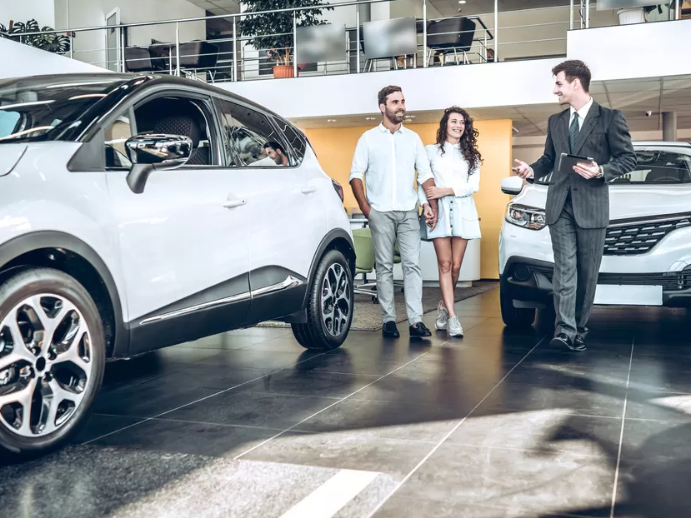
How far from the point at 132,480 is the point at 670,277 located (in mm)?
3473

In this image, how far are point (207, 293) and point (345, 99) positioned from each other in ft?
27.5

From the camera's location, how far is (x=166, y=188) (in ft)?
9.45

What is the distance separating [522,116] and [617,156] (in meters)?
7.36

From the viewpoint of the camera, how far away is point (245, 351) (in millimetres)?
4544

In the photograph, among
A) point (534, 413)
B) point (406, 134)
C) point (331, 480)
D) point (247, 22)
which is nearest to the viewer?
point (331, 480)

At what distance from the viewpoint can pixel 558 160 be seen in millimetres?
4235

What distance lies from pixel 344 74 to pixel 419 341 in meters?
6.98

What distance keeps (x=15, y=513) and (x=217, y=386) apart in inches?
63.0

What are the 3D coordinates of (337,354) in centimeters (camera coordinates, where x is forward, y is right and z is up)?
(440, -5, -56)

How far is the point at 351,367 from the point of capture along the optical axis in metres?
3.96

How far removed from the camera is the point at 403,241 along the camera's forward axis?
4960mm

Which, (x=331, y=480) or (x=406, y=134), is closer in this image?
(x=331, y=480)

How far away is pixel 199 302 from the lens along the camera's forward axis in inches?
119

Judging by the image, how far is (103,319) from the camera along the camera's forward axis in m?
2.69

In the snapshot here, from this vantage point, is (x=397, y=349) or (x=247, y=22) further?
(x=247, y=22)

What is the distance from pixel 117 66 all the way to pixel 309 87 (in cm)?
352

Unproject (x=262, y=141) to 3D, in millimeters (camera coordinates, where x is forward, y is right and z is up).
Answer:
(3768, -410, 583)

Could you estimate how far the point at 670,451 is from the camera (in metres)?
2.36

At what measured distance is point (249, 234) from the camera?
3388mm

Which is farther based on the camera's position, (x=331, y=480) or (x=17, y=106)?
(x=17, y=106)

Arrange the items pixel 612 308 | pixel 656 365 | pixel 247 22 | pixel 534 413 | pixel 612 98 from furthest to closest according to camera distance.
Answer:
pixel 247 22 → pixel 612 98 → pixel 612 308 → pixel 656 365 → pixel 534 413

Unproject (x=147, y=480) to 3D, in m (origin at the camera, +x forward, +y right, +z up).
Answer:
(2.19, -0.57, -0.63)
